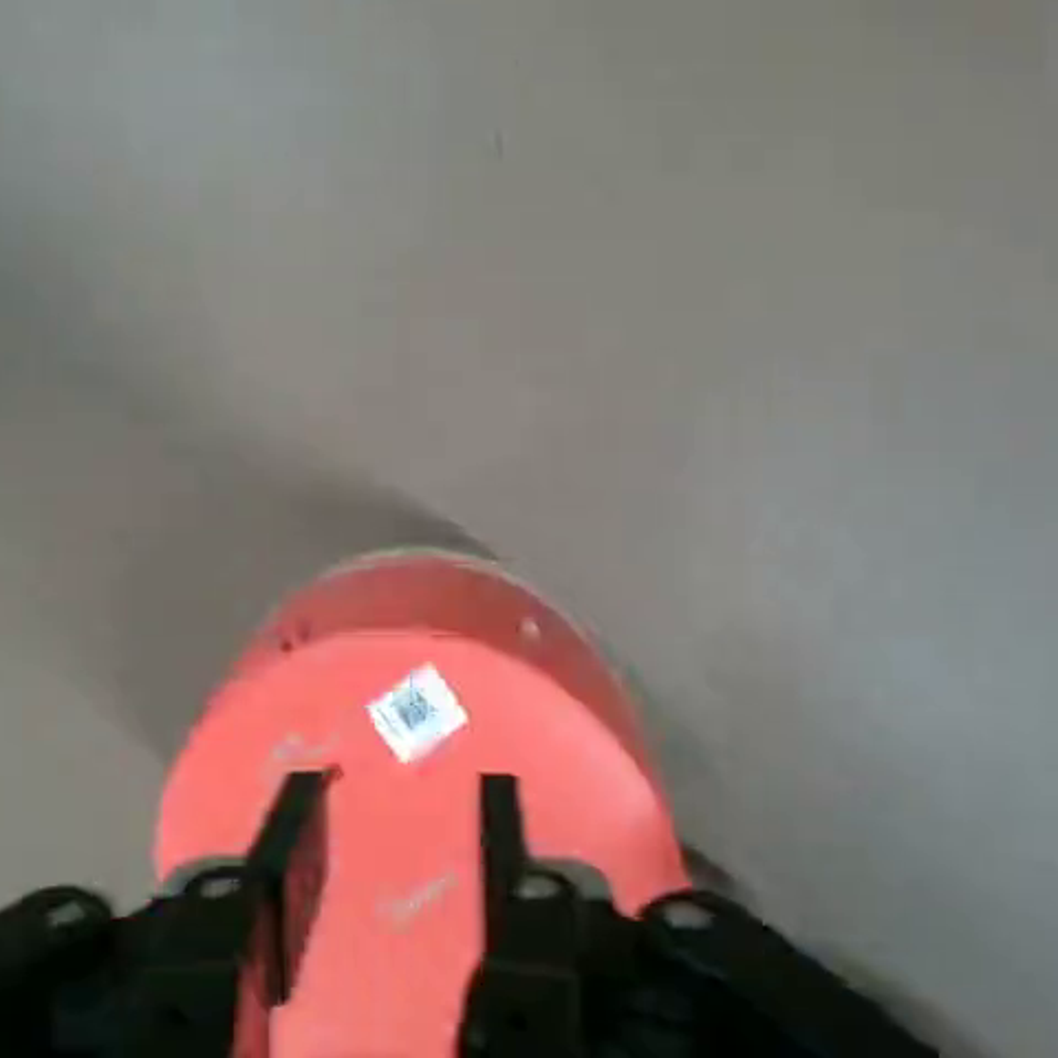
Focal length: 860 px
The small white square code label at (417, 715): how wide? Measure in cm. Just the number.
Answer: 2.7
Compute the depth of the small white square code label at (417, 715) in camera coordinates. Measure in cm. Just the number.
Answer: 26.9
